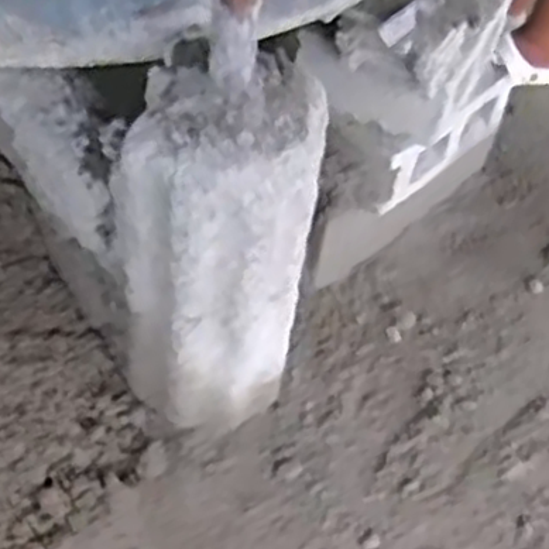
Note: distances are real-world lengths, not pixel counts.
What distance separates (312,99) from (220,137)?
121mm

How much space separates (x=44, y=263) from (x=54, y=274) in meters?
0.022

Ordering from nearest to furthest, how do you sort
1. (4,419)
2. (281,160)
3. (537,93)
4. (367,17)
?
1. (281,160)
2. (367,17)
3. (4,419)
4. (537,93)

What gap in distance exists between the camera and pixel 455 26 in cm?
112.4

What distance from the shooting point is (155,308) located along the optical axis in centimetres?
111.2

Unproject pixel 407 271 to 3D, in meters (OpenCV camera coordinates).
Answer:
(0.212, -0.004, 1.542)

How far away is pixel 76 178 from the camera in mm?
1092

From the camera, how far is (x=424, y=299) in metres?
1.527

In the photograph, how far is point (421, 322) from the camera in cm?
150.7

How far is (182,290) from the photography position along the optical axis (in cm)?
102.7

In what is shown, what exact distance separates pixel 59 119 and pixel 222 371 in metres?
0.366

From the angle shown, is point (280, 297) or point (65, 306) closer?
point (280, 297)

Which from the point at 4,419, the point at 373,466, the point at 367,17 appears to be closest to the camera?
the point at 367,17

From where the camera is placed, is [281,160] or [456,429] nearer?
[281,160]

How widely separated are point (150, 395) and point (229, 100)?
554mm

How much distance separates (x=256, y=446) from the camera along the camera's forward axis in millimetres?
1355

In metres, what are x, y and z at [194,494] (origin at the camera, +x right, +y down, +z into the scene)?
(-0.110, 0.302, 1.291)

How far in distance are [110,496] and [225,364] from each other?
26.9cm

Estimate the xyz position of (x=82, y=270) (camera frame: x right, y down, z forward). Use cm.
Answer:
(-25.9, -0.6, 126.9)

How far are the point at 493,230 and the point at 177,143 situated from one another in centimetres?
87.0

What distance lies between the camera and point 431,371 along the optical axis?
4.796 feet

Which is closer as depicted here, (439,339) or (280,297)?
(280,297)

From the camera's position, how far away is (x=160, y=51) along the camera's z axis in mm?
1000
